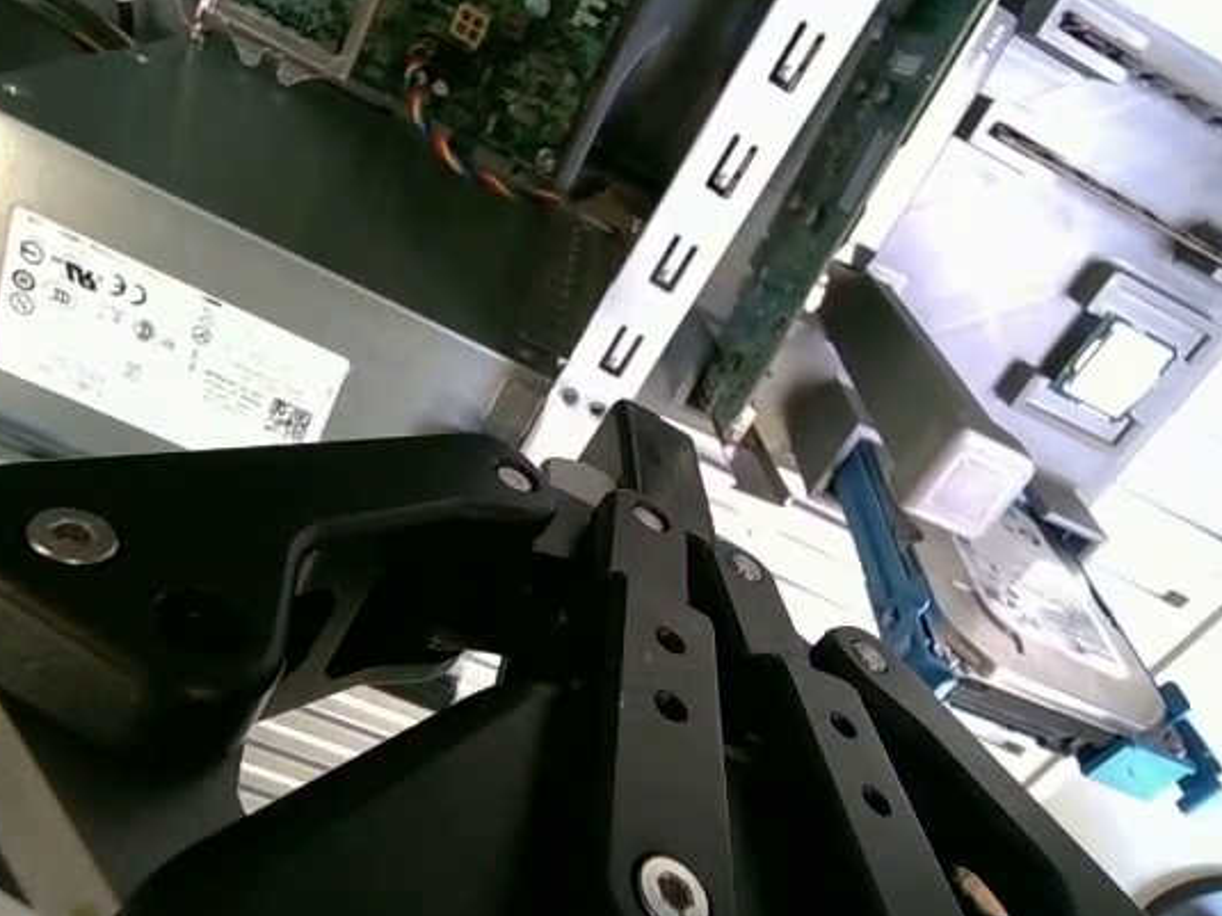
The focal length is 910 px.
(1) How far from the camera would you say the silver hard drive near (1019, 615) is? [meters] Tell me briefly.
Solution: Maybe 0.306 meters.
